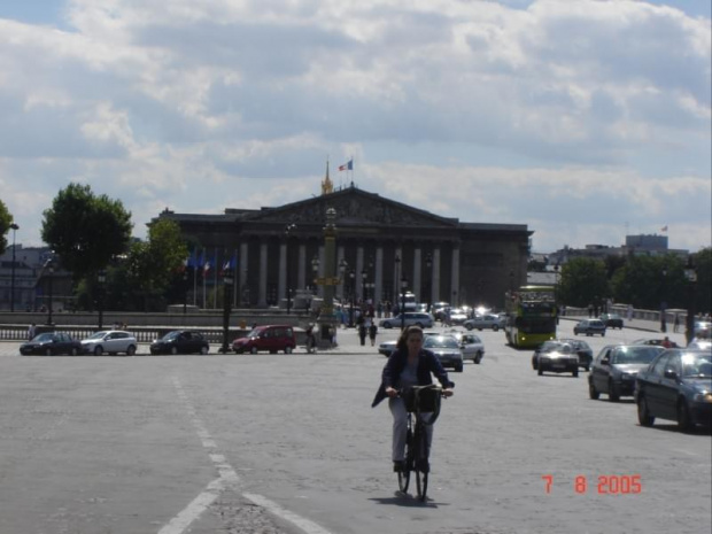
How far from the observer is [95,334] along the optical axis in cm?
7194

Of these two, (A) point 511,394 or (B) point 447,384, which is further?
(A) point 511,394

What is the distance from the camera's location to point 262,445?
65.3 feet

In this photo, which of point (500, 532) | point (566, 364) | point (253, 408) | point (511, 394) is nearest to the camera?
point (500, 532)

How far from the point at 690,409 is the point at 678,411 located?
0.49 metres

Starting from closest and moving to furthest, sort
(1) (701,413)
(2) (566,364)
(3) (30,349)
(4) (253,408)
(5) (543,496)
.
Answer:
(5) (543,496)
(1) (701,413)
(4) (253,408)
(2) (566,364)
(3) (30,349)

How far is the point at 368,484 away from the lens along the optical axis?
15633 millimetres

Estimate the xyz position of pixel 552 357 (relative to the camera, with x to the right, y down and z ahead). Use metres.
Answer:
(7.06, 3.25, 52.31)

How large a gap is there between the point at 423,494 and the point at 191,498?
89.4 inches

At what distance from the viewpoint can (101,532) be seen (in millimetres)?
11617

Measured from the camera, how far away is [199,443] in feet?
65.2

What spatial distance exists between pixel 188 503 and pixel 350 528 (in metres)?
1.88

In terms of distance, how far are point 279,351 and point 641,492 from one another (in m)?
61.4

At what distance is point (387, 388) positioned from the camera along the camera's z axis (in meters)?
14.6

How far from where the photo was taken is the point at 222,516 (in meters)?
12.7

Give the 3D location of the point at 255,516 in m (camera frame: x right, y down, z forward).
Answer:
(-0.88, 2.18, 12.78)

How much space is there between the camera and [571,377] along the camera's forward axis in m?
52.0

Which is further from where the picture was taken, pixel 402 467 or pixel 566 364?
pixel 566 364

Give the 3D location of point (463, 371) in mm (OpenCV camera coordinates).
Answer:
(4003, 3896, 54406)

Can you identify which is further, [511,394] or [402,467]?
[511,394]

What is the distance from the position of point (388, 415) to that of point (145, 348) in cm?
5397

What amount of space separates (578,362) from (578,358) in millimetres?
919

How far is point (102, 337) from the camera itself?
70.9 m
